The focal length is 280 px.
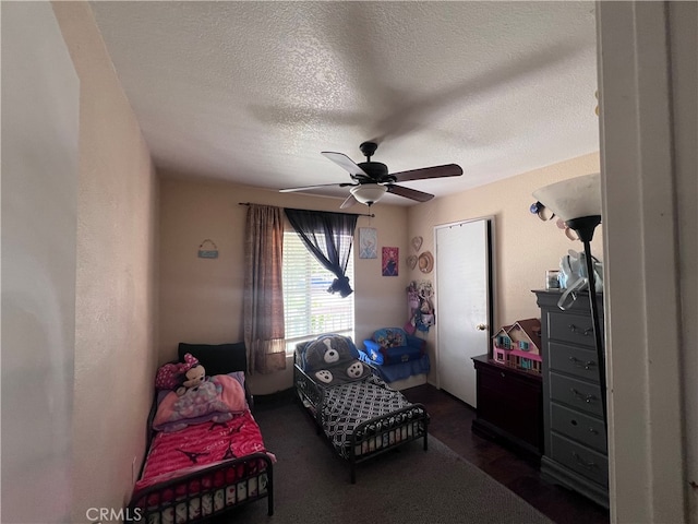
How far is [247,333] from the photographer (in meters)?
3.03

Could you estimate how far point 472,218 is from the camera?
3.23 meters

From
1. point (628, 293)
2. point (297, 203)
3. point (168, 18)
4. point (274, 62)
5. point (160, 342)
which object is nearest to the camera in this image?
point (628, 293)

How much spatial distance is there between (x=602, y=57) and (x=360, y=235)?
3422mm

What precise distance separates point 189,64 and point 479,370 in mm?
3080

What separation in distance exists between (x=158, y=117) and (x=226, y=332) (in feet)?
7.01

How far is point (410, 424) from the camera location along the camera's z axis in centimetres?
237

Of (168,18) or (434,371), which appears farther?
(434,371)

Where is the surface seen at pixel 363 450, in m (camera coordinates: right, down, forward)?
(0.11, 1.46, 2.15)

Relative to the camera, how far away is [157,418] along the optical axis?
211 centimetres

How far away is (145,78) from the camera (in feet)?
4.40

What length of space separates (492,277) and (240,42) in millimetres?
2968

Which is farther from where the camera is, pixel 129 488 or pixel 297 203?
pixel 297 203

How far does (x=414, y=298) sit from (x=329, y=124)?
281 centimetres

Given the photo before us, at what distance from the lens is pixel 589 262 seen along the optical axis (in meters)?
0.86

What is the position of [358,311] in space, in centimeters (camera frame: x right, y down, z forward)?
(13, 68, 378)

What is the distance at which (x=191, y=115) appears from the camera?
167 cm

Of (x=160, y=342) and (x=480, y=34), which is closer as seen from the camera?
(x=480, y=34)

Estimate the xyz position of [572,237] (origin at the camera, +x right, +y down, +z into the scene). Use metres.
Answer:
(1.88, -0.21, 2.33)

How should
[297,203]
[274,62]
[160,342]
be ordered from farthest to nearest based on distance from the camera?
[297,203], [160,342], [274,62]

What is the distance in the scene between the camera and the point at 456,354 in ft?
11.1

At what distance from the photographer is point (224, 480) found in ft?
5.54

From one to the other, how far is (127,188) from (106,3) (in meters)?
0.81
